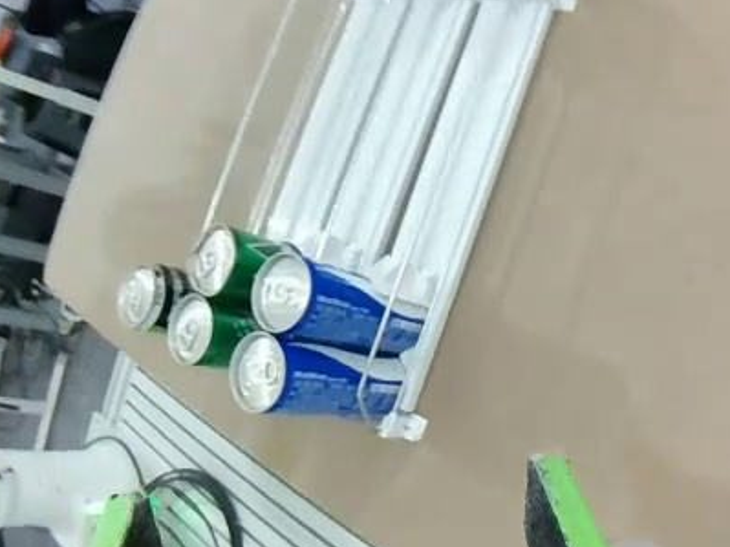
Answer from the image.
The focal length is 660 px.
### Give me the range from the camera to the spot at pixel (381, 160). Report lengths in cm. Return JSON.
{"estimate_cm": 56.9}

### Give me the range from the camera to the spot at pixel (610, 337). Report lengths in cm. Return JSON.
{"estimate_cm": 42.2}

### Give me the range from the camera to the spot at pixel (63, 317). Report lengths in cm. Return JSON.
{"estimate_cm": 257.9}

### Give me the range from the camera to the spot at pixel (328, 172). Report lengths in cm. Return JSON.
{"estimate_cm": 60.5}

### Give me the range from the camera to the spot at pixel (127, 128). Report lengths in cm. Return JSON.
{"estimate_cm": 88.3}

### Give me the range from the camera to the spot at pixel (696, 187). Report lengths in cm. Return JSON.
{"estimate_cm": 40.4}

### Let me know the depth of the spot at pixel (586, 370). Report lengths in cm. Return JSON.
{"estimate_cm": 42.9}

